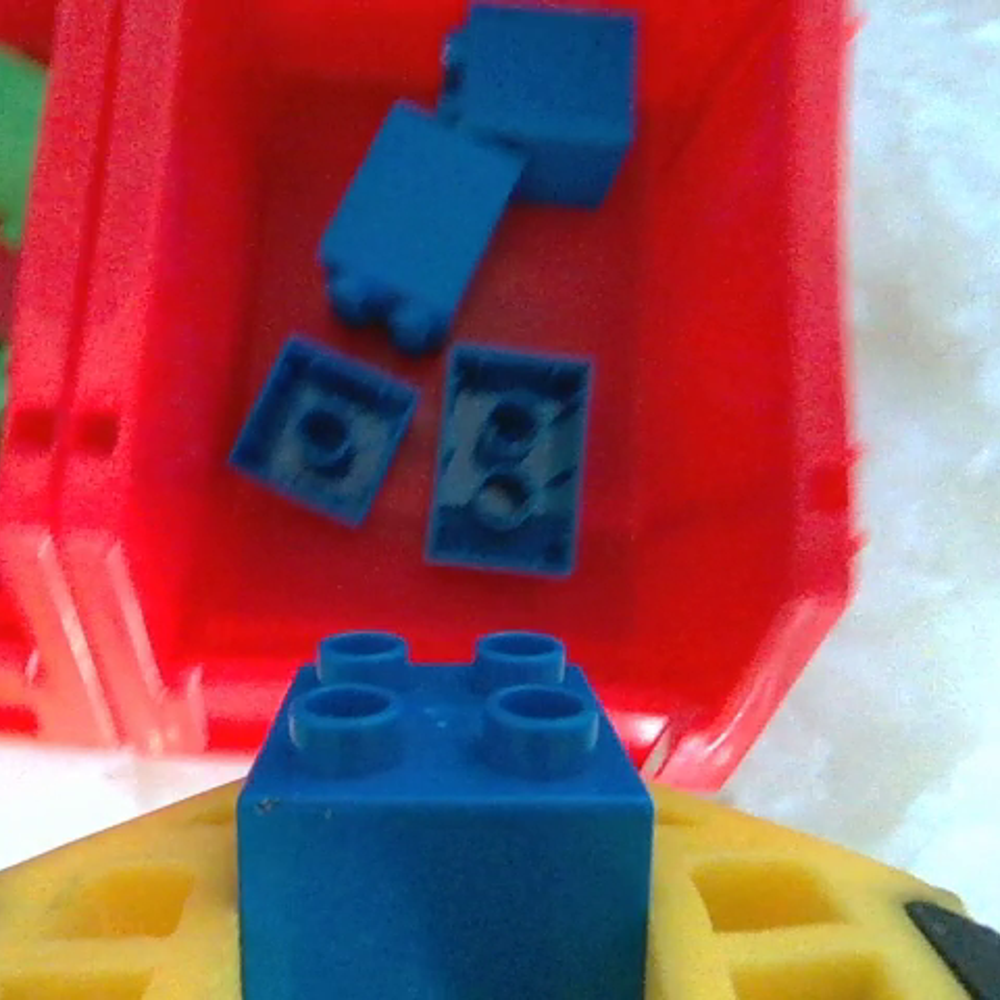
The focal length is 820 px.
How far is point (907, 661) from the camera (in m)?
0.202
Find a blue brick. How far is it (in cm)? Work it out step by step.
Pixel: (442, 813)
Endpoints: (238, 816), (653, 816)
Size in pixels = 653 - 238 = 415 px
Actual size ~ 2.7 cm
Depth = focal length * actual size / size in pixels = 820 * 2.7 / 415 = 5.3 cm
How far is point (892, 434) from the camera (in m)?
0.208
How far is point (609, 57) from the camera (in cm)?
17.9
